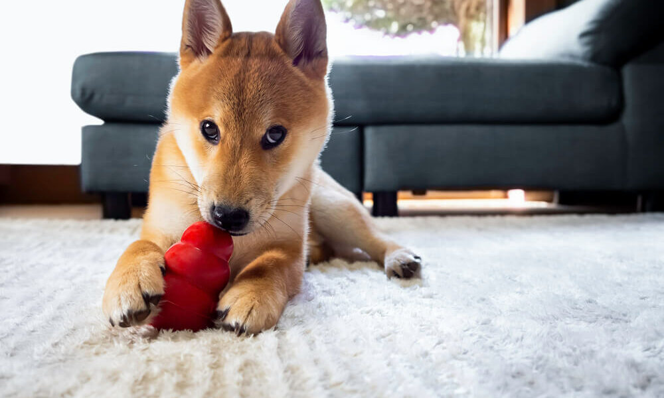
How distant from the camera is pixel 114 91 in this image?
2.21 m

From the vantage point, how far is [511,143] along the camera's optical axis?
7.90ft

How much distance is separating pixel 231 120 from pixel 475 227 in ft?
5.08

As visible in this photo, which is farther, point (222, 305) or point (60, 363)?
point (222, 305)

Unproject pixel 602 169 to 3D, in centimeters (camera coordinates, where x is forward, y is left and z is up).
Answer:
(246, -147, 16)

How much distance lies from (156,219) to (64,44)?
3.37 m

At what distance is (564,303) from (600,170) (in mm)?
1864

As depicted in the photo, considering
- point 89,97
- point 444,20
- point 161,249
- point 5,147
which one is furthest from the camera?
point 444,20

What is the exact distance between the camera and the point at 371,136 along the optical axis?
7.79ft

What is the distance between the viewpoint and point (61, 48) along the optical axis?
3.58m

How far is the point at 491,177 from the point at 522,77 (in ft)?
1.81

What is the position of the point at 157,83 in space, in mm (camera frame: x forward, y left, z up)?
(2221, 859, 569)

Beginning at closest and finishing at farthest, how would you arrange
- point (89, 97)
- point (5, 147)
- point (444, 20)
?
1. point (89, 97)
2. point (5, 147)
3. point (444, 20)

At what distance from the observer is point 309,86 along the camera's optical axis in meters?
1.05

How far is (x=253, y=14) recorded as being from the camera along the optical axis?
13.1ft

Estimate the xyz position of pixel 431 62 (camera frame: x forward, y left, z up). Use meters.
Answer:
(2.39, -0.52, 0.72)

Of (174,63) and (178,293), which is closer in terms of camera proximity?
(178,293)

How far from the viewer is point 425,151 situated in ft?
7.82

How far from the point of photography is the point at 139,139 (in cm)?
225

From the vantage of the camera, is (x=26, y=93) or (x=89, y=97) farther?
(x=26, y=93)

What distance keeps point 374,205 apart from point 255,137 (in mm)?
1767

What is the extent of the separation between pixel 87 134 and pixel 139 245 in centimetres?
169

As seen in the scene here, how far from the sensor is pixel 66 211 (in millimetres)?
3076
